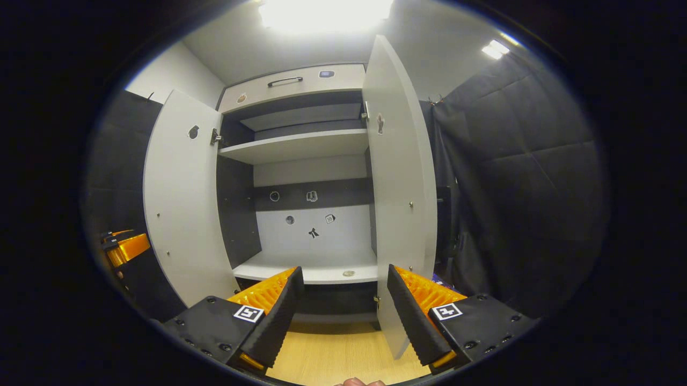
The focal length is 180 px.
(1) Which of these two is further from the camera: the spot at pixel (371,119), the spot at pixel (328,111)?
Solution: The spot at pixel (328,111)
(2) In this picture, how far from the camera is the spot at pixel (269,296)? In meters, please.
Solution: Approx. 0.091 m
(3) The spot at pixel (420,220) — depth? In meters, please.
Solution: Approx. 0.178 m
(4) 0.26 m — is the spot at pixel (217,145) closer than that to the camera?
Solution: No
